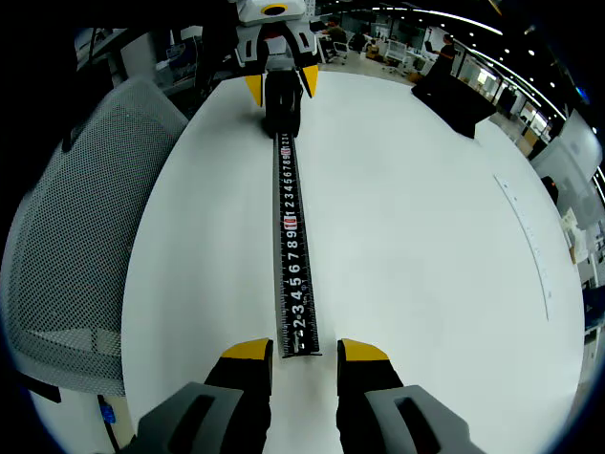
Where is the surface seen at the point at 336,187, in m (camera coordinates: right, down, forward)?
(0.035, -0.041, 0.205)

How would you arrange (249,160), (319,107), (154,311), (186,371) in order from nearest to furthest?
(186,371) < (154,311) < (249,160) < (319,107)

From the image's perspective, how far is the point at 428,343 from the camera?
0.124 meters

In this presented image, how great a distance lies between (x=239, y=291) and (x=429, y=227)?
0.193 m

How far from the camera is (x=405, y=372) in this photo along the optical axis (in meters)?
0.113

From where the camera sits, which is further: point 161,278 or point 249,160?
point 249,160

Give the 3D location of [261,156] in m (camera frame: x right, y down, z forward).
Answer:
(-0.049, -0.086, 0.231)

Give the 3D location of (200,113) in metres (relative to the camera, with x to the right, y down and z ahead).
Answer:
(-0.203, -0.230, 0.321)

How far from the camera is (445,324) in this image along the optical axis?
0.430 ft

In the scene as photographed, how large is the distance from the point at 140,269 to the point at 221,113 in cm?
29.4

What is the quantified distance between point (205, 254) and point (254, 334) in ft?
0.269

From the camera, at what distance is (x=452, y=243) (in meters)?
0.172

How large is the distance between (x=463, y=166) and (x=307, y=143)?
25.3 cm

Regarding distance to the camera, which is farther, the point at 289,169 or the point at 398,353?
the point at 289,169

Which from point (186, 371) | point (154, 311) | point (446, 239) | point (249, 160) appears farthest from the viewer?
point (249, 160)

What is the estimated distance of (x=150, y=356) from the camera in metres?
0.112

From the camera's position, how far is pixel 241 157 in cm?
23.2

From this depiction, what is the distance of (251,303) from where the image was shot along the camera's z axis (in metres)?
0.145

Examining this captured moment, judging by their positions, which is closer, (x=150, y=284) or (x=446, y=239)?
(x=150, y=284)

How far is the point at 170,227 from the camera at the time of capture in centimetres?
18.0

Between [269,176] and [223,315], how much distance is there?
0.146 m

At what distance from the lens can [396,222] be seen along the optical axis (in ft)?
0.603

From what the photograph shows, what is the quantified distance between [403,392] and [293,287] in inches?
4.10
